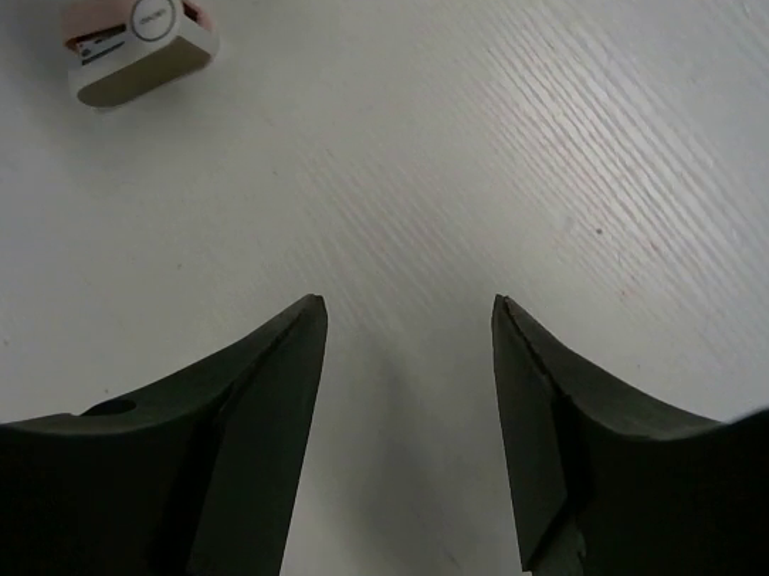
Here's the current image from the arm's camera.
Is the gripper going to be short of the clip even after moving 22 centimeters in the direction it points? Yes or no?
no
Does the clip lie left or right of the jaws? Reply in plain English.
My answer: left.
